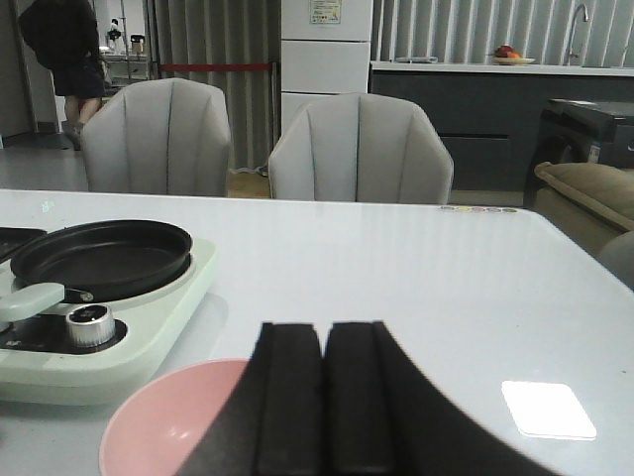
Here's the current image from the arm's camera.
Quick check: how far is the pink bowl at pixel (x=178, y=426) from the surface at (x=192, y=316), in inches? The pink bowl at pixel (x=178, y=426) and the surface at (x=192, y=316) are 7.8 in apart.
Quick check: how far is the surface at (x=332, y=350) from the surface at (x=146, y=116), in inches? The surface at (x=332, y=350) and the surface at (x=146, y=116) are 64.7 in apart.
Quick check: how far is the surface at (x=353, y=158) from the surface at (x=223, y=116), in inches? The surface at (x=353, y=158) and the surface at (x=223, y=116) are 18.5 in apart.
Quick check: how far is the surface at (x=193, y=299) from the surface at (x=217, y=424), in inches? The surface at (x=193, y=299) and the surface at (x=217, y=424) are 16.0 in apart.
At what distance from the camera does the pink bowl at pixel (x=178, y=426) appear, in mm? From the viewpoint of this photo, the pink bowl at pixel (x=178, y=426) is 337 mm away.
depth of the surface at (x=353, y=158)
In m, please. Measured from the camera, the surface at (x=353, y=158) is 1.370 m away.
